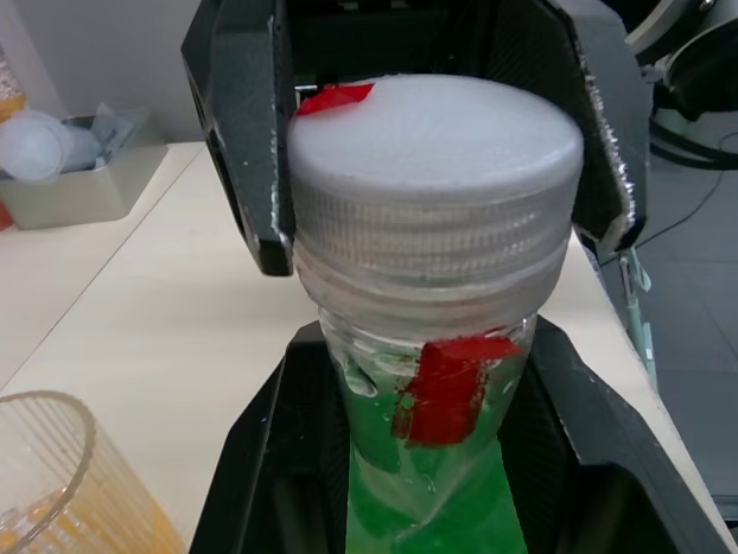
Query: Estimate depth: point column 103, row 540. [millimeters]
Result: 143 millimeters
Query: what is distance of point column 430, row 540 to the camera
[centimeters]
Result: 8.8 centimeters
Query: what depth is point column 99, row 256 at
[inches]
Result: 16.1 inches
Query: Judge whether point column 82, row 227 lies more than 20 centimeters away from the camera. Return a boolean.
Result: true
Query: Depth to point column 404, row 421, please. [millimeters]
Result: 63 millimeters
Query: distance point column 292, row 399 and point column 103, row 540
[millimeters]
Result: 126 millimeters
